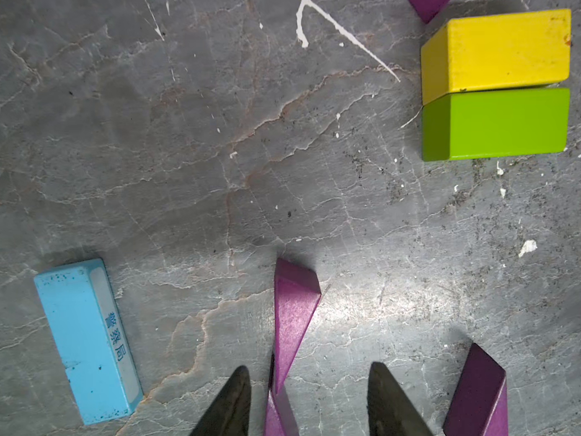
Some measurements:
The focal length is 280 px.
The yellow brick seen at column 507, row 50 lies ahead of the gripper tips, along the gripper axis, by 88 millimeters.
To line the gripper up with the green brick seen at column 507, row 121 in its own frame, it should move 95 millimeters to the right and 69 millimeters up.
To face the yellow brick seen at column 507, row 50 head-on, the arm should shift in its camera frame up.
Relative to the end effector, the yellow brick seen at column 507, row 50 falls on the right.
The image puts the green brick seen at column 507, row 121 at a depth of 135 millimeters.
